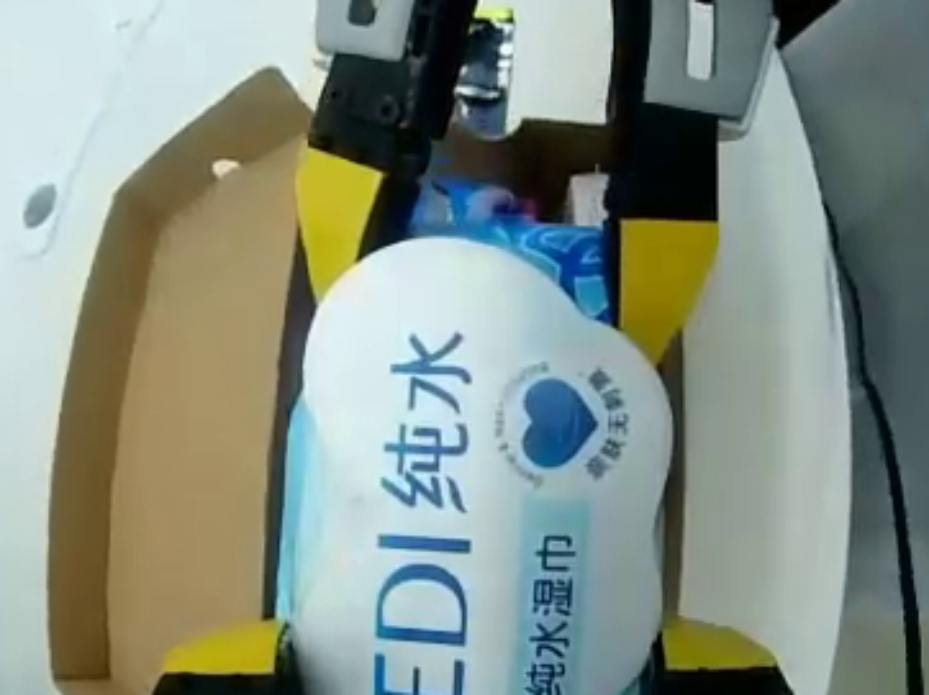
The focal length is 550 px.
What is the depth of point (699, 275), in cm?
10.0
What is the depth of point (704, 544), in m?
0.263
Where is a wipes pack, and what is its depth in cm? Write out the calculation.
Position in the image: (486, 434)
Opposite edges: (302, 499), (656, 519)
Apparent size = √((656 − 302)² + (519 − 499)²) = 355 px
True size ≈ 6.9 cm
Distance = focal length × true size ÷ apparent size = 550 × 6.9 ÷ 355 = 10.7 cm
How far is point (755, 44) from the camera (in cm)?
7.8
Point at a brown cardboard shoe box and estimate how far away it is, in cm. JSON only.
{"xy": [183, 378], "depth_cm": 24.2}
